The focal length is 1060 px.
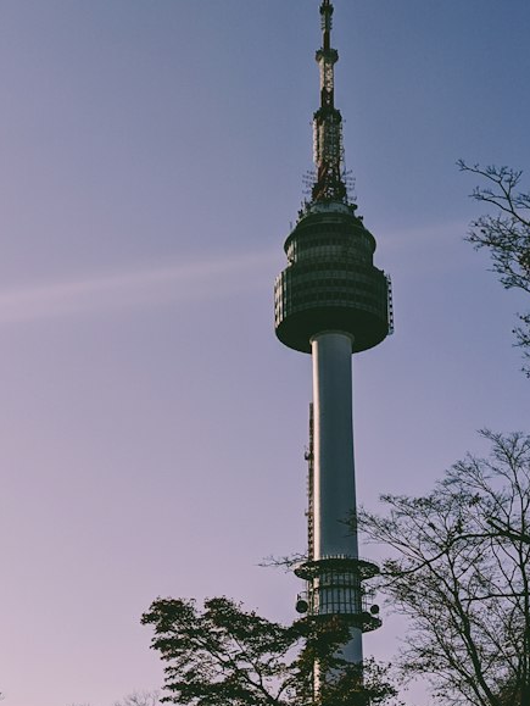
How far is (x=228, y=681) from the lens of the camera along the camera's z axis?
2794 centimetres

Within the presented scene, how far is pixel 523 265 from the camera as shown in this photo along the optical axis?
43.8 ft

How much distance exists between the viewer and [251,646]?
28.1m

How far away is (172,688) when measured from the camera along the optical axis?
93.1 feet

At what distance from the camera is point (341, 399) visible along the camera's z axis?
80.2 m

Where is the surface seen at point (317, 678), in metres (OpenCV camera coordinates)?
(1.47, 8.88, 30.34)

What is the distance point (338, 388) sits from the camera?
80468 millimetres

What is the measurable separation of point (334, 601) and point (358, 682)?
46426 millimetres

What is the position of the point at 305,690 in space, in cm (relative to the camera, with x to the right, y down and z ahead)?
(107, 865, 2853)

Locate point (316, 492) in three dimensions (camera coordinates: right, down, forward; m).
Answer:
(3.72, 9.79, 77.23)

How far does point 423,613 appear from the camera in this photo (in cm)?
2082

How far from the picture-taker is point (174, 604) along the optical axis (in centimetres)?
2878

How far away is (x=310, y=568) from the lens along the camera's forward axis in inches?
2814
